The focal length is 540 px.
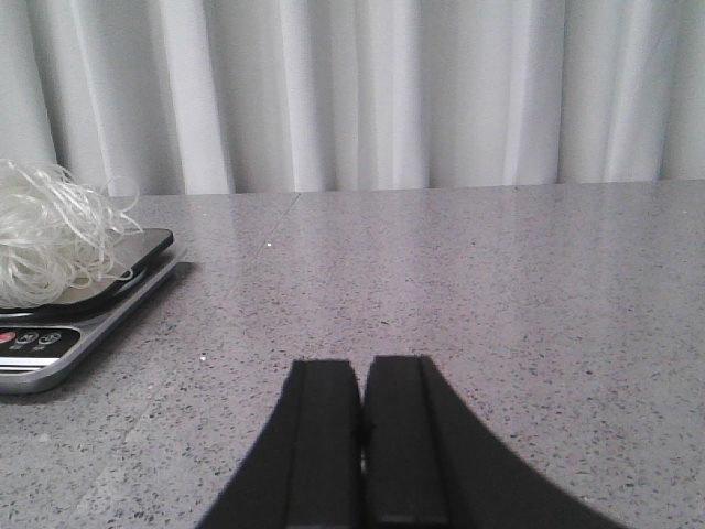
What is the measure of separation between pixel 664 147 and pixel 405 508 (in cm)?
74.2

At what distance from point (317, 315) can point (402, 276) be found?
3.60 inches

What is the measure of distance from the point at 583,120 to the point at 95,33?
611mm

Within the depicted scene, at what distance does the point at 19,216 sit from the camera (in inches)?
13.38

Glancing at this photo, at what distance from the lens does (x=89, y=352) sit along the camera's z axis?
1.110 ft

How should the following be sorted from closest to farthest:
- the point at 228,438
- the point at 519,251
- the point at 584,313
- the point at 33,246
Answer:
the point at 228,438 < the point at 33,246 < the point at 584,313 < the point at 519,251

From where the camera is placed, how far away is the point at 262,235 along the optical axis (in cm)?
56.1

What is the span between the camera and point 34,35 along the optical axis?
2.309 feet

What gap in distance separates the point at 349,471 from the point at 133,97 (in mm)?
739

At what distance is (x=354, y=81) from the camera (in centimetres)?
68.3

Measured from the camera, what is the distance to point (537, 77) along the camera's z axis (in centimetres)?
65.1

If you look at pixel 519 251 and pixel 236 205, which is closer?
pixel 519 251

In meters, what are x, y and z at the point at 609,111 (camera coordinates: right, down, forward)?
(0.319, -0.171, 0.669)

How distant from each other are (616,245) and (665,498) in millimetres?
305

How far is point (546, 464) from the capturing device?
242 mm

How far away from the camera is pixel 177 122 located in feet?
2.358

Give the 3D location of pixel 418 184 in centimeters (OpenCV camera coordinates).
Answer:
(9.0, -8.8, 70.9)

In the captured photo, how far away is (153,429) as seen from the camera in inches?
10.92

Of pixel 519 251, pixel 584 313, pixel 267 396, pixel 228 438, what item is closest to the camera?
pixel 228 438

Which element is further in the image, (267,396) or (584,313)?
(584,313)

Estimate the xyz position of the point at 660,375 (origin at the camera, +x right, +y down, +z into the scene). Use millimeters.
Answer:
(170, 68, 299)

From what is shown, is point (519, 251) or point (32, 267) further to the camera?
point (519, 251)

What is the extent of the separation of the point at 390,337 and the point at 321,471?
27.9 centimetres
